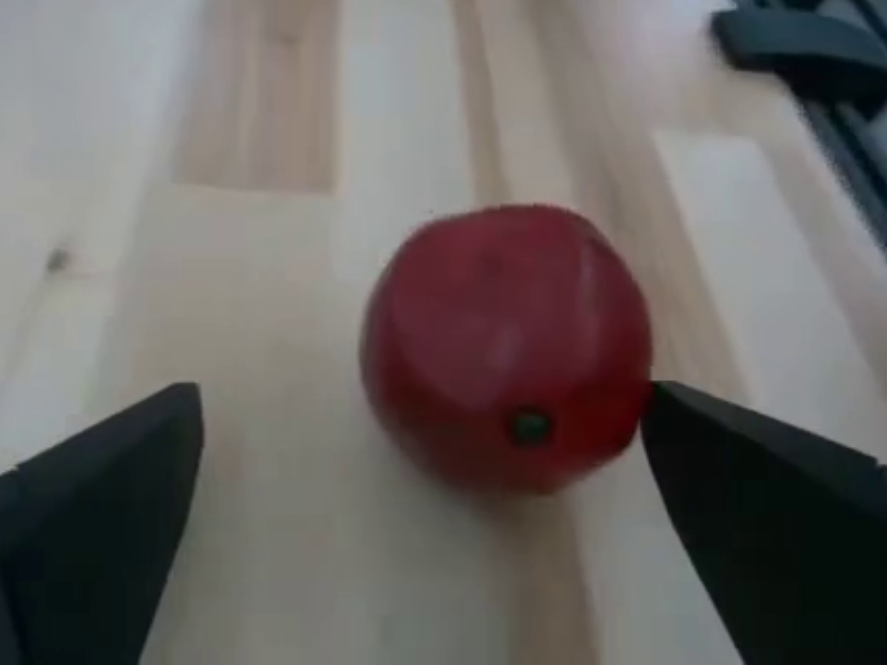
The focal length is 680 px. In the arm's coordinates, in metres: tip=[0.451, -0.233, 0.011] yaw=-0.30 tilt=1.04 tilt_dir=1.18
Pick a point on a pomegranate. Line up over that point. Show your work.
Pomegranate: at (509, 350)
Spot straight below the gripper: (432, 413)
Error right in the picture ~ 0.008 m
Error up in the picture ~ -0.001 m
Picture right, in the arm's axes = (cos(yaw), sin(yaw)) = (cos(-0.30), sin(-0.30)) = (0.955, -0.296)
Picture up, in the arm's axes = (-sin(yaw), cos(yaw)) = (0.296, 0.955)
Move = error right * picture right + error up * picture up = 0.008 * (0.955, -0.296) + (-0.001) * (0.296, 0.955) = (0.007, -0.003) m
Goal = tip + move = (0.451, -0.233) + (0.007, -0.003) = (0.458, -0.236) m
Distance to move = sqrt(0.007**2 + (-0.003)**2) = 0.008 m
Lined up already (within 0.02 m)? 0.008 < 0.02, so yes
